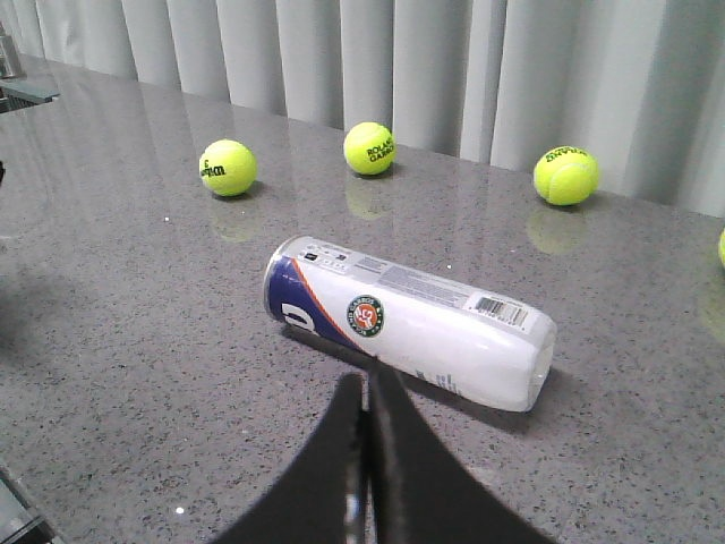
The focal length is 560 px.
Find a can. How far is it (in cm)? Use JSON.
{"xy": [471, 340], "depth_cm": 35.5}
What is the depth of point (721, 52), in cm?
57.8
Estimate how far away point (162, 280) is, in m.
0.54
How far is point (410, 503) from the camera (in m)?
0.07
